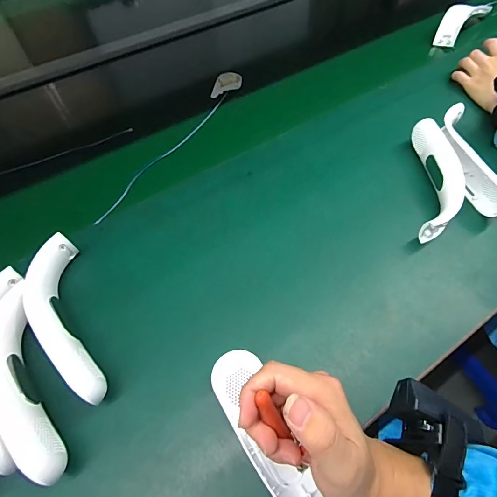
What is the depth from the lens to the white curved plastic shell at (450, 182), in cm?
46.6
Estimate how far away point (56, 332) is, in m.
0.331
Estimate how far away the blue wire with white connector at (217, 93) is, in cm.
54.4
